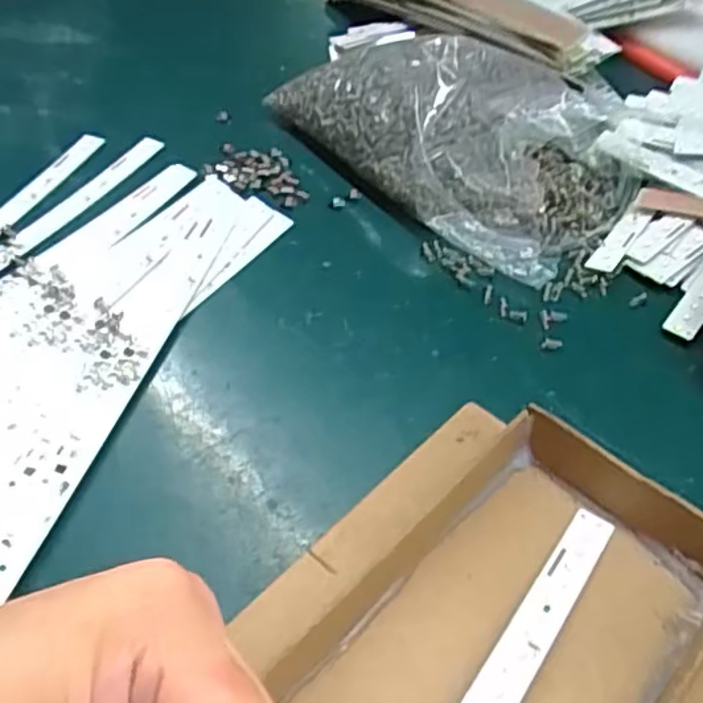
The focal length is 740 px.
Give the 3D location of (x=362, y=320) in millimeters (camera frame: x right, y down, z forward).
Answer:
(7, -19, 443)

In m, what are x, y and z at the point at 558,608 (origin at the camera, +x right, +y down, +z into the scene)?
(0.087, 0.108, 0.310)

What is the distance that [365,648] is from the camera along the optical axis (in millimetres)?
303

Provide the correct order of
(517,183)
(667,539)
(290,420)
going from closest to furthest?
(667,539), (290,420), (517,183)

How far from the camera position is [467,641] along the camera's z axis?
30.6 centimetres

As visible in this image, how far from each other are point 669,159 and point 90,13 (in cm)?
61.2

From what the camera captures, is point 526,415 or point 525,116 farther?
point 525,116

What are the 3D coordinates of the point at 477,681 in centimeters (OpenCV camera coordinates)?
(4.8, 12.5, 27.9)

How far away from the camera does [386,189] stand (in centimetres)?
51.1

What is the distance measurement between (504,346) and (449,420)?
69mm

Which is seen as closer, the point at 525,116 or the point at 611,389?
the point at 611,389

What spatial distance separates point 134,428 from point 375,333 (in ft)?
0.486

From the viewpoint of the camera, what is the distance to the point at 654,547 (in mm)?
337

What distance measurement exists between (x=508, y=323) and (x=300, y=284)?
130mm

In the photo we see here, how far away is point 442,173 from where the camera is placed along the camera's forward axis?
0.503 m

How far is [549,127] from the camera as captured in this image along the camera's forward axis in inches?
19.69

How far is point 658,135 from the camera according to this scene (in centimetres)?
52.0

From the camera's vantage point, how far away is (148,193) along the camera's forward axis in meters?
0.515

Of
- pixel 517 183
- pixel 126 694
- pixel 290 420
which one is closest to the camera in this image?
pixel 126 694

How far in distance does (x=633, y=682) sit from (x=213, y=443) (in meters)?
0.219

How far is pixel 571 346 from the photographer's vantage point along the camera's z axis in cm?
42.8

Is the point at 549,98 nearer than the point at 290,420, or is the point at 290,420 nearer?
the point at 290,420

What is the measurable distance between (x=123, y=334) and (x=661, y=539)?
0.964ft
